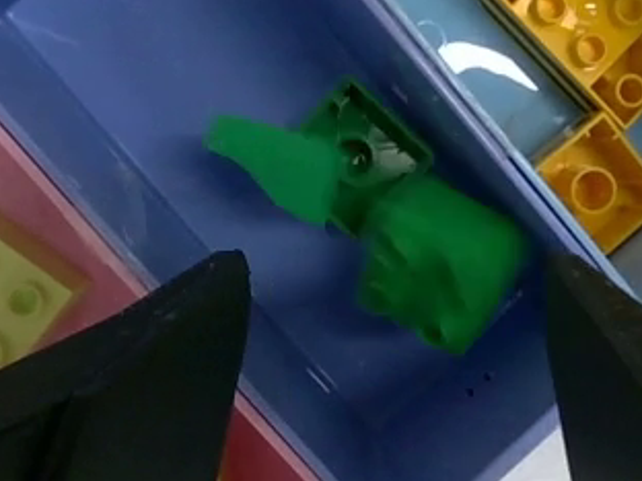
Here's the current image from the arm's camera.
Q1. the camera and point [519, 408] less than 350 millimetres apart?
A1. Yes.

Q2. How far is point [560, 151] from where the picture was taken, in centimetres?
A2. Approximately 21.0 centimetres.

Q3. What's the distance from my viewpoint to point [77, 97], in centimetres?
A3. Approximately 23.2 centimetres.

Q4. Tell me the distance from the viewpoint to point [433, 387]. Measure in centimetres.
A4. Approximately 23.1 centimetres.

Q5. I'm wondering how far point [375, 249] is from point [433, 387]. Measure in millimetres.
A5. Approximately 53 millimetres.

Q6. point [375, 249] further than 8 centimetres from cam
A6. Yes.

